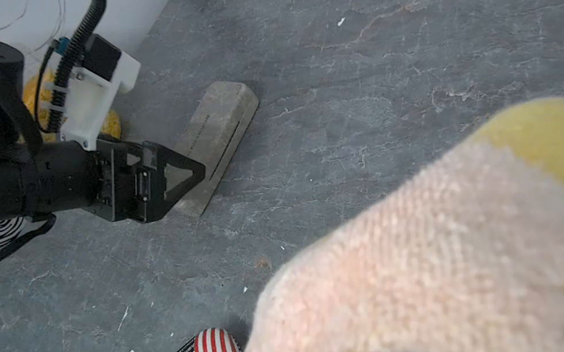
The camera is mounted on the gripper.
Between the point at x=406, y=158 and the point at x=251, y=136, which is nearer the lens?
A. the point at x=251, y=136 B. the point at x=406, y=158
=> B
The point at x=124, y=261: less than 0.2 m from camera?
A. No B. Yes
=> A
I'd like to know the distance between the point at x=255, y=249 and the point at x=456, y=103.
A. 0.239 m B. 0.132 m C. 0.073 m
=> A
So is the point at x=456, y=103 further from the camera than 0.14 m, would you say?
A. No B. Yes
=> B
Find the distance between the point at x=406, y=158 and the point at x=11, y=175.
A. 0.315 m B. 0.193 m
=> A
